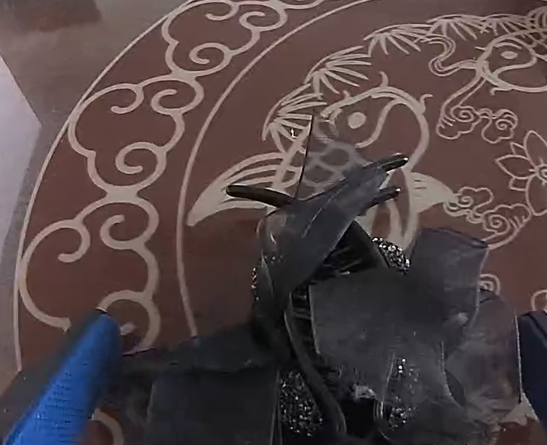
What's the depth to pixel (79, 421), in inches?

Approximately 3 inches.

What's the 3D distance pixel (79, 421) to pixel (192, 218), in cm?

The distance is about 7 centimetres.

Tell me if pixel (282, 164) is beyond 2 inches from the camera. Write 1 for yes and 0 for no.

1

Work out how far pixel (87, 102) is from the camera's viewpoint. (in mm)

163 millimetres, roughly.

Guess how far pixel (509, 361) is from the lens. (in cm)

The camera is 9 centimetres from pixel (509, 361).

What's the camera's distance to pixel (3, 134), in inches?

Around 6 inches.

